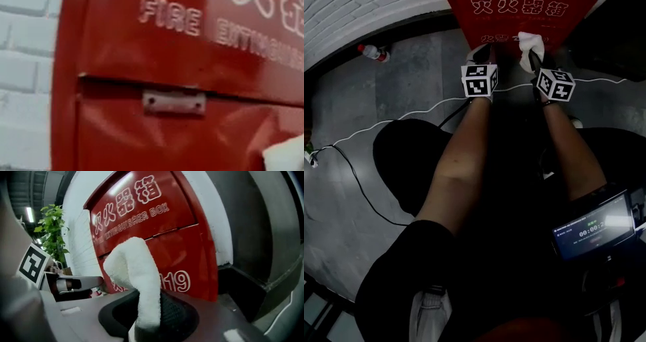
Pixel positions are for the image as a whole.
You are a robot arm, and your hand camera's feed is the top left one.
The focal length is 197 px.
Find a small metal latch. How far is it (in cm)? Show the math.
Pixel: (171, 104)
Endpoints: (142, 101), (205, 105)
Size in the image = sqrt((205 - 142)^2 + (105 - 101)^2) = 63 px
Actual size ≈ 4.5 cm
Depth = focal length * actual size / size in the image = 197 * 4.5 / 63 = 14.1 cm
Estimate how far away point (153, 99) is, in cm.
12.8
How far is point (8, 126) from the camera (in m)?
0.270
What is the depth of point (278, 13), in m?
0.159
